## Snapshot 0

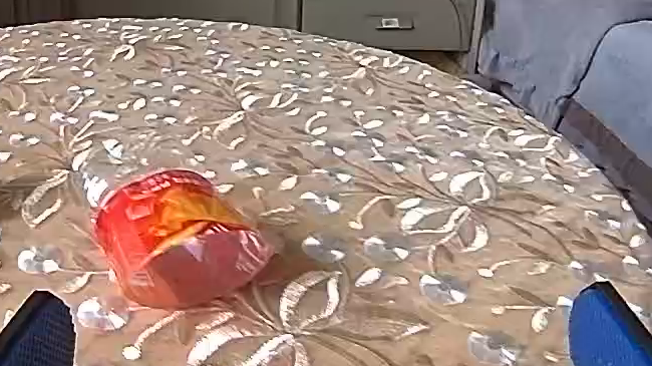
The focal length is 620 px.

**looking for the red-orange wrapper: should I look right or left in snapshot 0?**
left

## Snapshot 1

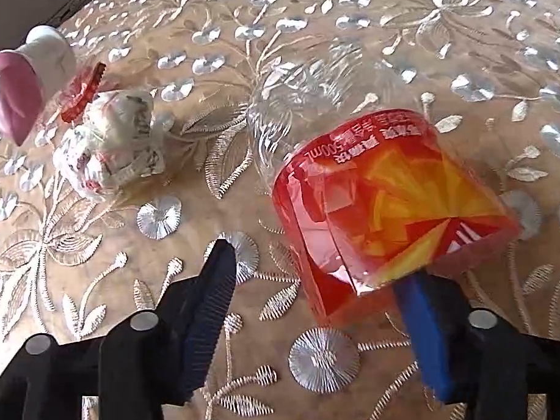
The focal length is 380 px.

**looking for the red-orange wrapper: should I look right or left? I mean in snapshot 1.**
right

